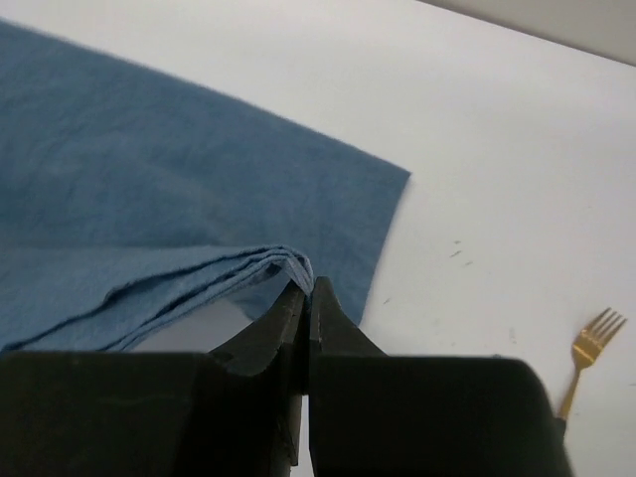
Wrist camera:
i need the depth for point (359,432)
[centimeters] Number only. 2.9
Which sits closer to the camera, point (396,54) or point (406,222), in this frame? point (406,222)
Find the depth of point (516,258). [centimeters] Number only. 36.7
